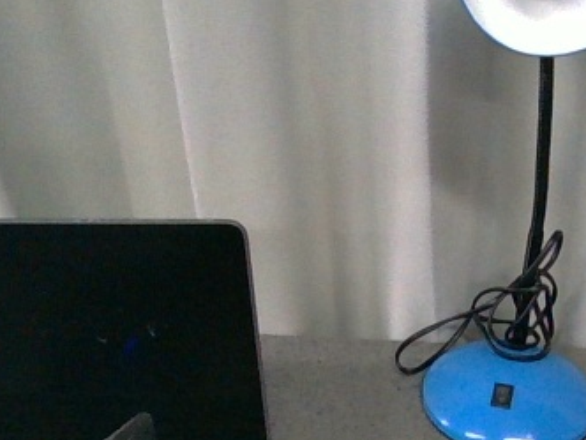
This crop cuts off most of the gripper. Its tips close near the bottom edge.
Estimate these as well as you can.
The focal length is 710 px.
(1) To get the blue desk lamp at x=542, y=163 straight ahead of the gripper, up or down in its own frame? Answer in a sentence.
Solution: To aim directly at the blue desk lamp at x=542, y=163, the end effector must shift, in its own frame, down.
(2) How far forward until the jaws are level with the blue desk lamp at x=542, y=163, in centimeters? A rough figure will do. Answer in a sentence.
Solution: The forward distance from the fingertips along the approach axis to the blue desk lamp at x=542, y=163 is 41 cm.
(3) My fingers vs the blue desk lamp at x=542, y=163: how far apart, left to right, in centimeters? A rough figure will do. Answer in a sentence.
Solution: The TCP must translate sideways to align with the blue desk lamp at x=542, y=163, by 11 cm right.
